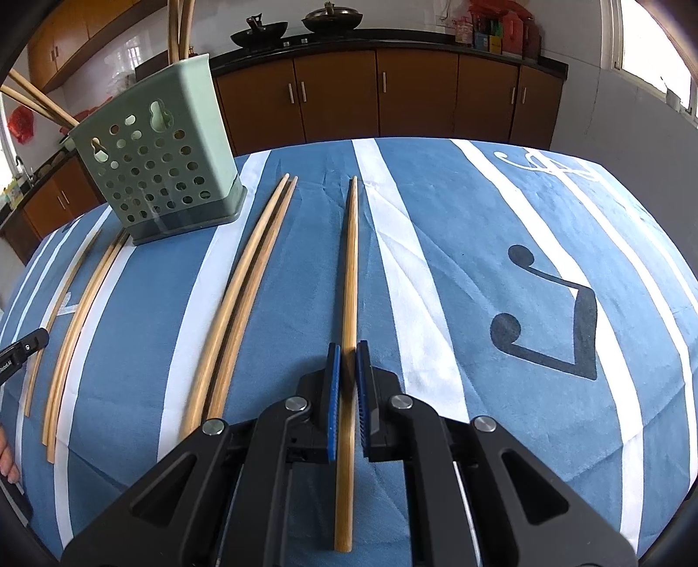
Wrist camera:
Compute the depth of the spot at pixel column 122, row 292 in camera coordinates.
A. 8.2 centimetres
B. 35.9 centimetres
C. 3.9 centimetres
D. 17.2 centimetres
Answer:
D
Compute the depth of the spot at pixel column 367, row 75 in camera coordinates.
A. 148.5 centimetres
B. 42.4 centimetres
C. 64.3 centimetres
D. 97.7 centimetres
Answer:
D
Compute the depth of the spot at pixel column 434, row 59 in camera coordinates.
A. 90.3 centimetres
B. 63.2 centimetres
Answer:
A
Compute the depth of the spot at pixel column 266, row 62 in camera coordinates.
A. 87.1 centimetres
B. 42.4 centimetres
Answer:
A
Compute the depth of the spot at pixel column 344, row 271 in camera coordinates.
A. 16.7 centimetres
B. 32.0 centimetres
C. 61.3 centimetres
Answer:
A
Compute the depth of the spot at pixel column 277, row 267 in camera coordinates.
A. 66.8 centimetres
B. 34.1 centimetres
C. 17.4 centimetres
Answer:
C
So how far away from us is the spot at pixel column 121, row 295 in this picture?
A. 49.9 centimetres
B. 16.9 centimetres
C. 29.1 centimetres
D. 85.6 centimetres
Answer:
B
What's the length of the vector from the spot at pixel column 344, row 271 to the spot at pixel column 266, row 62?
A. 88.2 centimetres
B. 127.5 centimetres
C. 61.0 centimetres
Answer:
B
